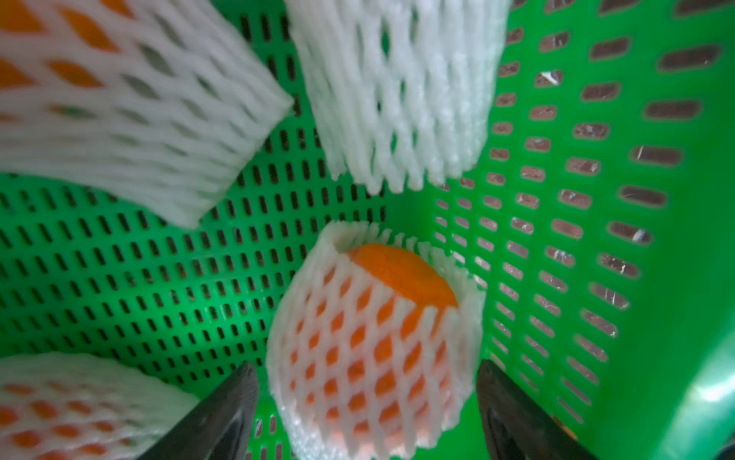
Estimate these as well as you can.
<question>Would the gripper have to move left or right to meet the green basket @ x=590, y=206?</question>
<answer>right</answer>
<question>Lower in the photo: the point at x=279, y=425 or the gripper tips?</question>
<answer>the point at x=279, y=425</answer>
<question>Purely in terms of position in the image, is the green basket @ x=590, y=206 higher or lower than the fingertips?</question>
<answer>higher</answer>
